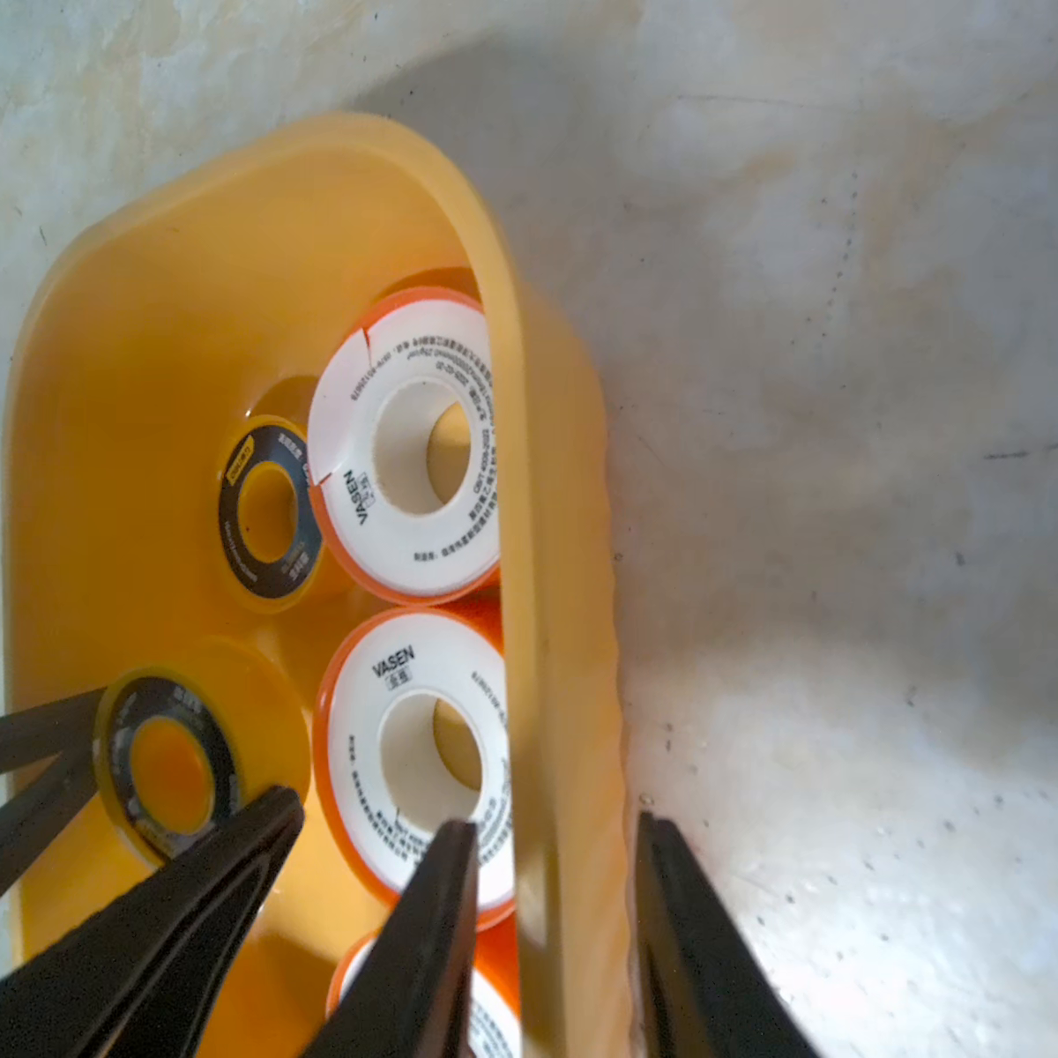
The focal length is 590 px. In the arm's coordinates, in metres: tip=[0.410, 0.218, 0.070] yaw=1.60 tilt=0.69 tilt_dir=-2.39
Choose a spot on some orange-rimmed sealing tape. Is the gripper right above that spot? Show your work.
Orange-rimmed sealing tape: at (496, 1011)
Going straight down, the gripper lands at: (645, 748)
Gap right in the image: about -0.024 m
Gap up in the image: about -0.050 m
Image right, in the arm's axes = (cos(yaw), sin(yaw)) = (cos(1.60), sin(1.60)) = (-0.029, 1.000)
Image up, in the arm's axes = (-sin(yaw), cos(yaw)) = (-1.000, -0.029)
Move = gap right * image right + gap up * image up = -0.024 * (-0.029, 1.000) + (-0.050) * (-1.000, -0.029) = (0.051, -0.023) m
New position = tip + move = (0.410, 0.218) + (0.051, -0.023) = (0.461, 0.195) m
Distance to move = sqrt(0.051^2 + (-0.023)^2) = 0.056 m
Lined up (within 0.02 m)? 0.056 >= 0.02, so no
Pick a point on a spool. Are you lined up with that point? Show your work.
Spool: at (402, 457)
Going straight down, the gripper lands at: (645, 748)
Gap right in the image: about -0.057 m
Gap up in the image: about 0.068 m
Image right, in the arm's axes = (cos(yaw), sin(yaw)) = (cos(1.60), sin(1.60)) = (-0.029, 1.000)
Image up, in the arm's axes = (-sin(yaw), cos(yaw)) = (-1.000, -0.029)
Move = gap right * image right + gap up * image up = -0.057 * (-0.029, 1.000) + 0.068 * (-1.000, -0.029) = (-0.066, -0.059) m
New position = tip + move = (0.410, 0.218) + (-0.066, -0.059) = (0.344, 0.159) m
Distance to move = sqrt((-0.066)^2 + (-0.059)^2) = 0.089 m
Lined up (within 0.02 m)? 0.089 >= 0.02, so no
